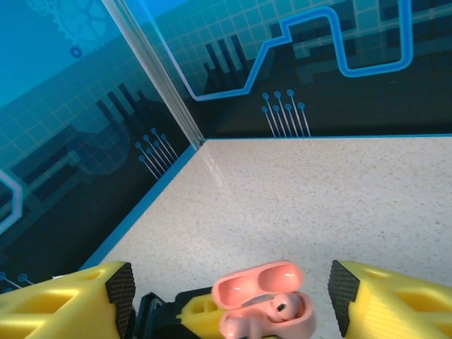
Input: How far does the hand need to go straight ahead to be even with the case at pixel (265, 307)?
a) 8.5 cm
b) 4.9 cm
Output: b) 4.9 cm
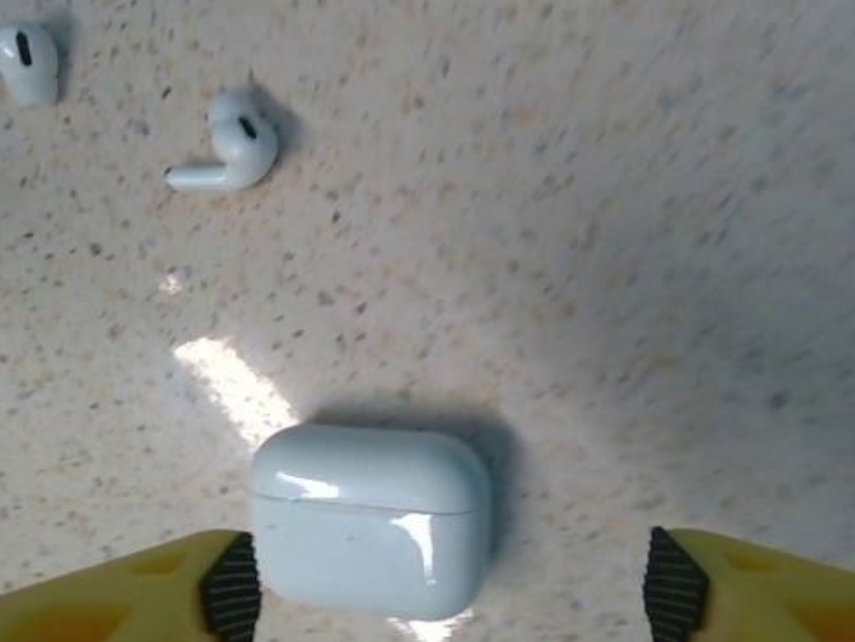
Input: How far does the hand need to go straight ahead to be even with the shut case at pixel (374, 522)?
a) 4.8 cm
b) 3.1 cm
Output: a) 4.8 cm
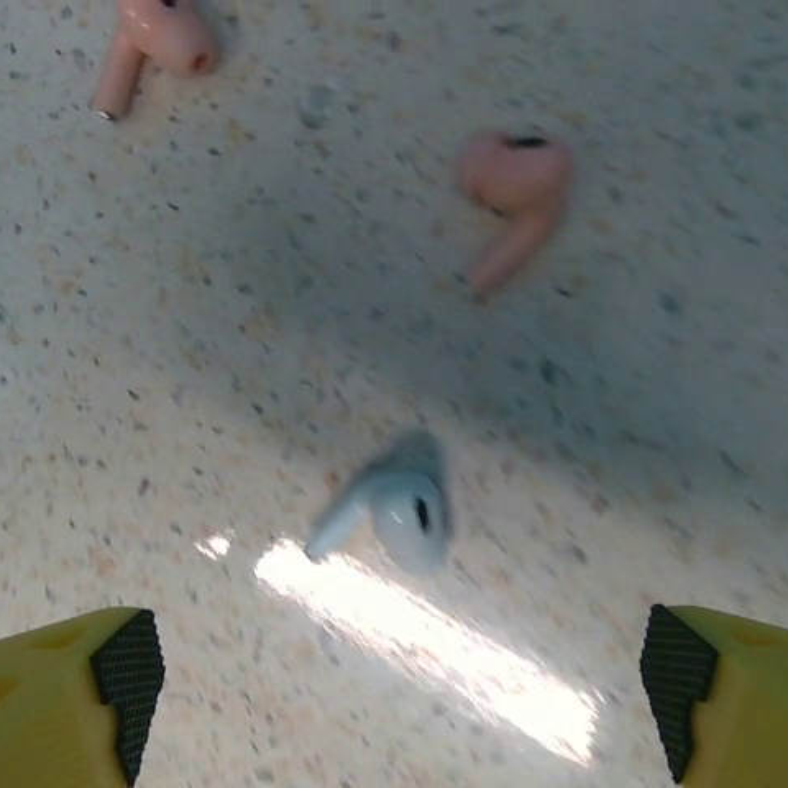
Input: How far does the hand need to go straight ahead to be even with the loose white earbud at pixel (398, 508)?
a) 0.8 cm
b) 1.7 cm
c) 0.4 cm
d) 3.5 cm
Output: d) 3.5 cm
